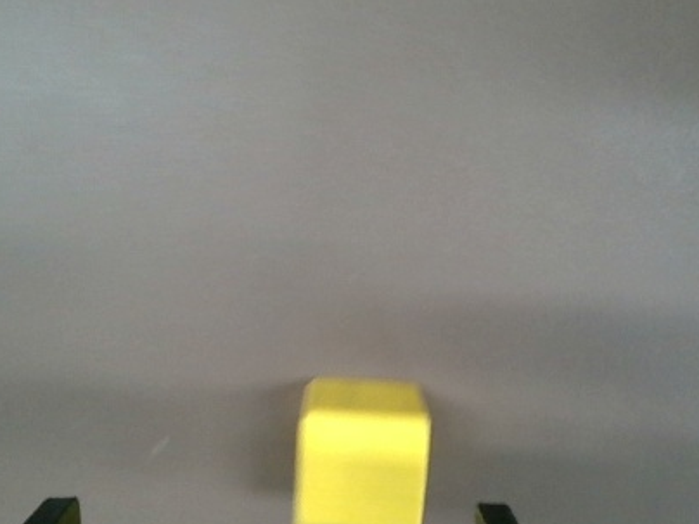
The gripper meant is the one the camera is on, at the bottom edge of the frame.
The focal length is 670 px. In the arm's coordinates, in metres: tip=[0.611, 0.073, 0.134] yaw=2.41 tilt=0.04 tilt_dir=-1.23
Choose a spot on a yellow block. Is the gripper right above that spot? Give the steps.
Yellow block: at (362, 457)
Going straight down, the gripper lands at: (307, 401)
Error right in the picture ≈ 0.021 m
Error up in the picture ≈ -0.019 m
Picture right, in the arm's axes = (cos(yaw), sin(yaw)) = (cos(2.41), sin(2.41)) = (-0.744, 0.668)
Picture up, in the arm's axes = (-sin(yaw), cos(yaw)) = (-0.668, -0.744)
Move = error right × picture right + error up × picture up = 0.021 × (-0.744, 0.668) + (-0.019) × (-0.668, -0.744) = (-0.003, 0.028) m
Goal = tip + move = (0.611, 0.073) + (-0.003, 0.028) = (0.608, 0.101) m
Distance to move = √((-0.003)² + 0.028²) = 0.028 m
Lined up (within 0.02 m)? 0.028 ≥ 0.02, so no
